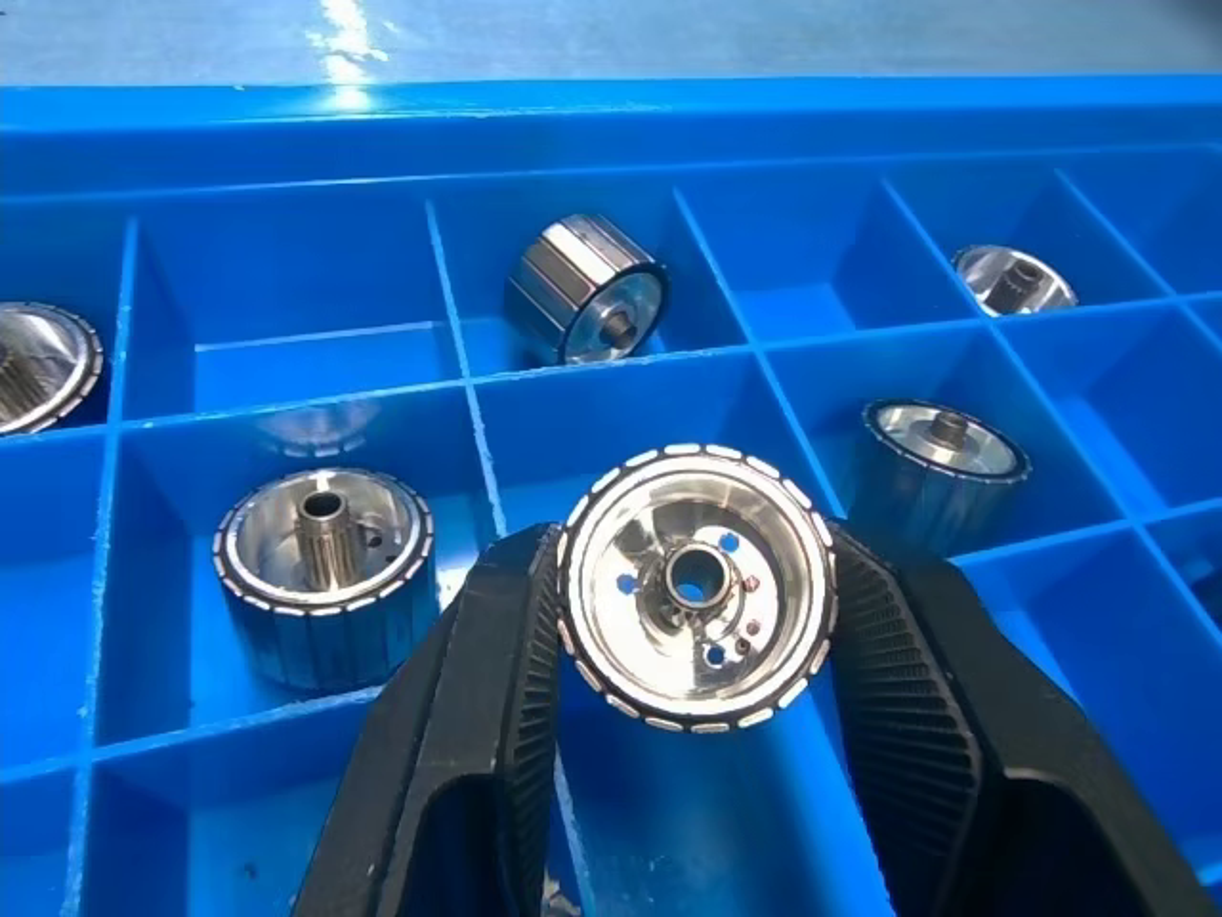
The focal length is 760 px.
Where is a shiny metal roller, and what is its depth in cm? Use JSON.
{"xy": [583, 291], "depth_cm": 14.5}
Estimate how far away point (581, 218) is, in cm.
15.2
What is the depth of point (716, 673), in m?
0.091
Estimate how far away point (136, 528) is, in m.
0.116
